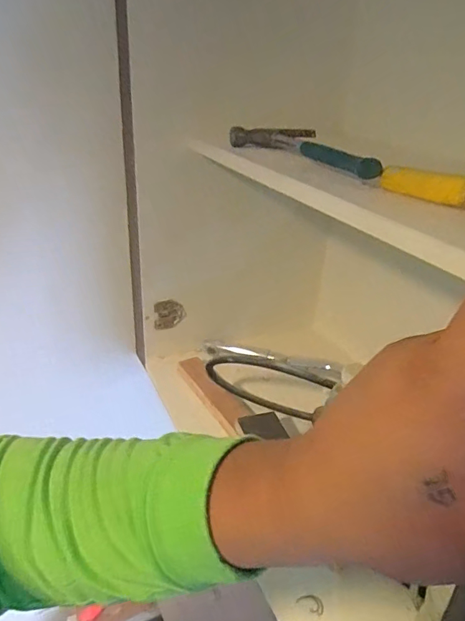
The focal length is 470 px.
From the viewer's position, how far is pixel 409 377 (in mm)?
166

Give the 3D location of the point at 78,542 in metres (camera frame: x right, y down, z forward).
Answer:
(-0.082, 0.124, 0.250)

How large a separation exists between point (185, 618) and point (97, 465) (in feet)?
3.041

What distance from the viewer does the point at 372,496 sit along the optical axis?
0.545ft

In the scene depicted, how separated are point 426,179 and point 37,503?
36.2cm

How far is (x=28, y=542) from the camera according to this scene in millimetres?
258

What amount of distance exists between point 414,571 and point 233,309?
67.9 cm

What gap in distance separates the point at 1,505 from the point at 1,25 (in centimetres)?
48.3

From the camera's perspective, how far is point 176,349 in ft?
2.754

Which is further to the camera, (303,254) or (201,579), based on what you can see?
(303,254)

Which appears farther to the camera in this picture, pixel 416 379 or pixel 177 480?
pixel 177 480

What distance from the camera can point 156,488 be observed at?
0.744 feet

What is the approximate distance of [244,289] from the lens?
82.2cm

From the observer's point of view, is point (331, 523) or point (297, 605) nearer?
point (331, 523)

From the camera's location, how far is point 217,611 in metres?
0.995

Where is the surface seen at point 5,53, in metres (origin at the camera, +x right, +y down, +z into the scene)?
(-0.258, -0.292, 0.561)

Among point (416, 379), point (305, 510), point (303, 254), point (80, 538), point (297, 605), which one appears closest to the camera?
point (416, 379)

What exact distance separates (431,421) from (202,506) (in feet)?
0.356

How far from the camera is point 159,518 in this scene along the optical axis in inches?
8.51

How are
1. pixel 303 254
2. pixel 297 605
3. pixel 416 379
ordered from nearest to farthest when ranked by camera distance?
pixel 416 379 < pixel 297 605 < pixel 303 254

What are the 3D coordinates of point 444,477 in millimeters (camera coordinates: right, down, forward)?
(71, 55, 151)

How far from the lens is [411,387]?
0.163 metres

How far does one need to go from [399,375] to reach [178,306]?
639 millimetres
